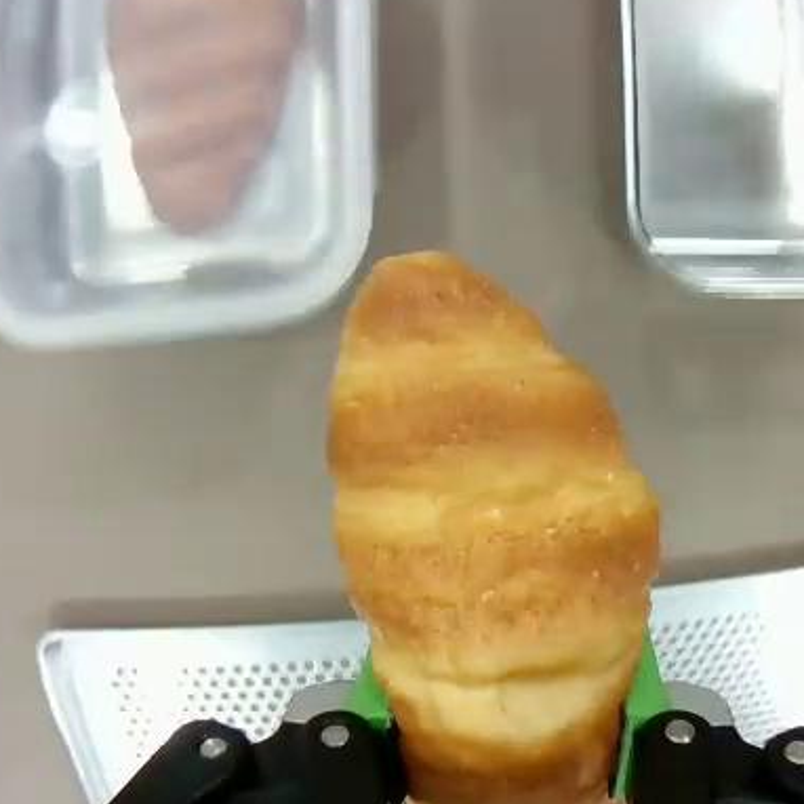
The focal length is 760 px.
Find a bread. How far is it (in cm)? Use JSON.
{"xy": [489, 577], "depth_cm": 10.1}
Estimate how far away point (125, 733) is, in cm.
30.8
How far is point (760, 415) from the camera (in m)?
0.322
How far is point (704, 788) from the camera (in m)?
0.088
